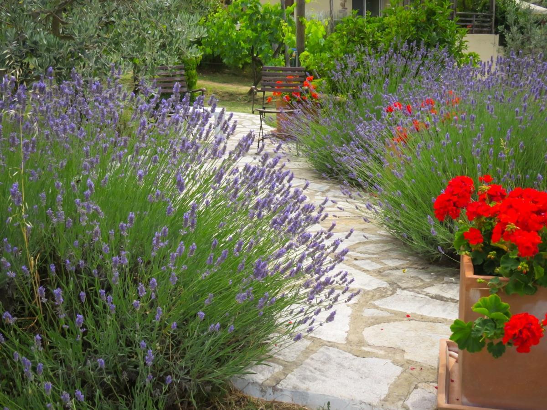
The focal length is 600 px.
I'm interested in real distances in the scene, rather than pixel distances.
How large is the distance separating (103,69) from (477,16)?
20.1 meters

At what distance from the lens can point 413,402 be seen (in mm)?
2514

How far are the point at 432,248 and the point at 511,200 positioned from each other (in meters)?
1.91

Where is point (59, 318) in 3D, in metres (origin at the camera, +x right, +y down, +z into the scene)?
(-0.74, 0.39, 2.08)

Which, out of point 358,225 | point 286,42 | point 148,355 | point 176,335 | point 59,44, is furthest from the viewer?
point 286,42

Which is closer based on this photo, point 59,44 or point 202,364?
point 202,364

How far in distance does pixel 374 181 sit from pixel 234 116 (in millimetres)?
7686

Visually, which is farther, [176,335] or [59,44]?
[59,44]

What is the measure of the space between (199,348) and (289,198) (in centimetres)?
121

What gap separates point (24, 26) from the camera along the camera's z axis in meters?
3.81

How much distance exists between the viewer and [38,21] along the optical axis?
4.15 metres

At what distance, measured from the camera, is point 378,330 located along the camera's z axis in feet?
10.5

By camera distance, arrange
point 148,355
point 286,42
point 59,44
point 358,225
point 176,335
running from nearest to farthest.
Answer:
1. point 148,355
2. point 176,335
3. point 59,44
4. point 358,225
5. point 286,42

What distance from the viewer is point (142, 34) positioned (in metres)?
4.36

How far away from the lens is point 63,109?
116 inches

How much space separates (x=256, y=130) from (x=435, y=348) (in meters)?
7.61

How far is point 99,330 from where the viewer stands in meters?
2.14

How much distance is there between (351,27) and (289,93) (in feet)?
6.11

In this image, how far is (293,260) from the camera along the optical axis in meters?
2.92

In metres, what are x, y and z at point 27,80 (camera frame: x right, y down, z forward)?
(-1.68, -0.85, 4.11)

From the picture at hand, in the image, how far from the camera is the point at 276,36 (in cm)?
1652

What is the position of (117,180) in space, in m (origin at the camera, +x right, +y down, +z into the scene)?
(-0.65, -0.10, 2.51)

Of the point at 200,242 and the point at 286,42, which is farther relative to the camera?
the point at 286,42
